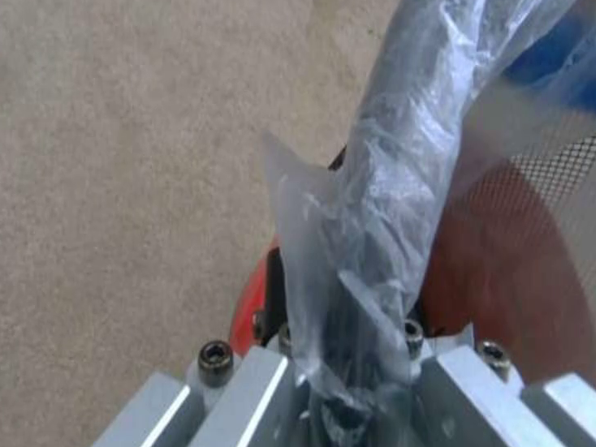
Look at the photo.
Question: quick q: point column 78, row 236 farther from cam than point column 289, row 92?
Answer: no

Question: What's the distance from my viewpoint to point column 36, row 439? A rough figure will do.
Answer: 0.30 metres

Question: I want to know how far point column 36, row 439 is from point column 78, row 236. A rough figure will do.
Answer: 0.14 metres

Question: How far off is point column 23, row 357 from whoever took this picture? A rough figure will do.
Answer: 0.32 metres

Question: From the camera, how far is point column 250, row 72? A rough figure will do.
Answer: 0.57 metres

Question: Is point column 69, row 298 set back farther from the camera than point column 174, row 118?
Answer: no

